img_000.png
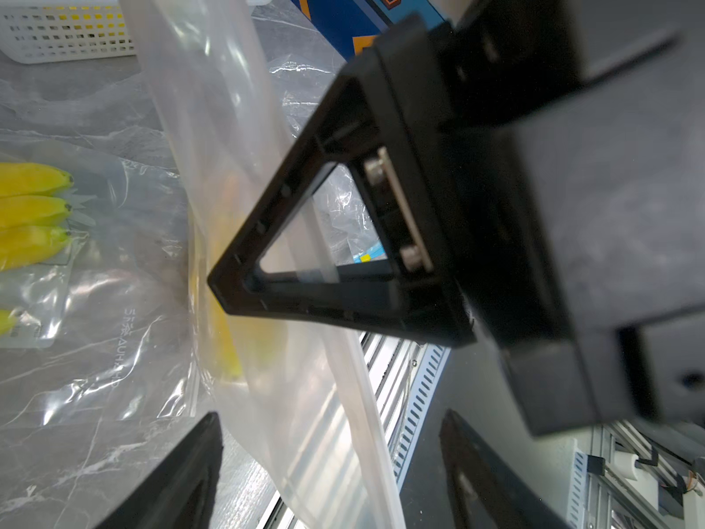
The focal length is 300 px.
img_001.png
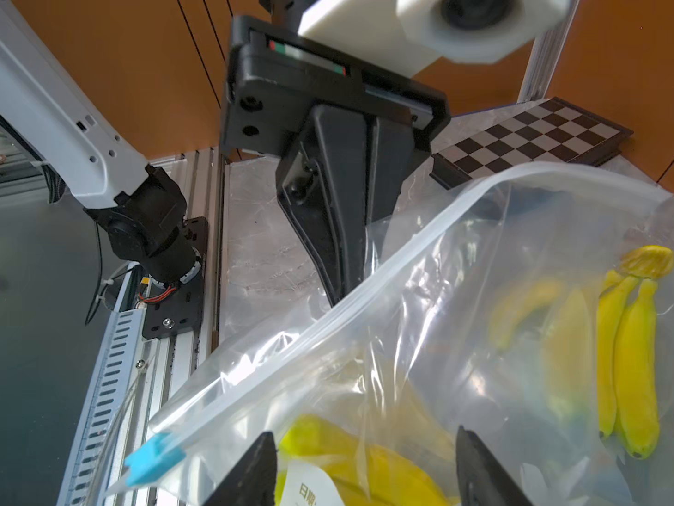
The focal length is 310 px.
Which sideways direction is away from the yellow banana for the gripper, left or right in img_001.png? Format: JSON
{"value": "left"}
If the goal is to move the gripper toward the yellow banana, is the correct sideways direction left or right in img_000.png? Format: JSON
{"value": "left"}
